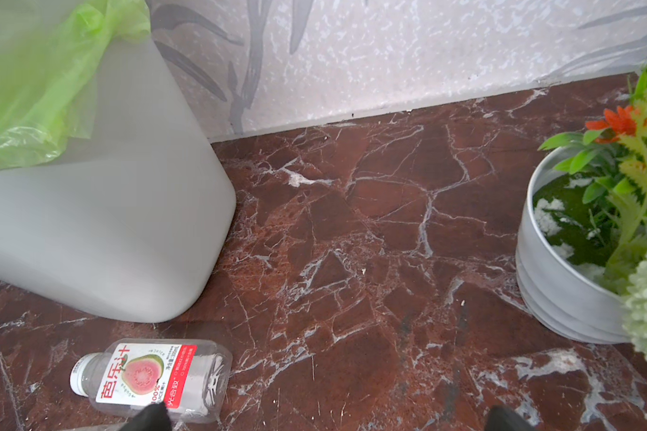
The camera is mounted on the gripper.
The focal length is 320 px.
If a tool sweeps the potted plant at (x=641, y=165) leftward in the camera image, does the potted plant get closer to the guava-label bottle at (x=145, y=371)? Answer: Yes
Would the potted plant lead if the guava-label bottle at (x=145, y=371) and the potted plant got reeled in toward the camera together? Answer: Yes
From the camera's view, the space between the guava-label bottle at (x=145, y=371) and the potted plant lies on which side of the guava-label bottle at (x=145, y=371), left or right? Answer: Right
After spinning the image half a turn, is the flower pot at (x=574, y=307) on the left-hand side? Answer: Yes
If this picture were rotated 90 degrees counterclockwise, which of the guava-label bottle at (x=145, y=371) or the potted plant would be further left? Answer: The potted plant
If the picture stays fixed, which way must the frame move to put the flower pot at (x=574, y=307) in the centre, right or left? Answer: Right
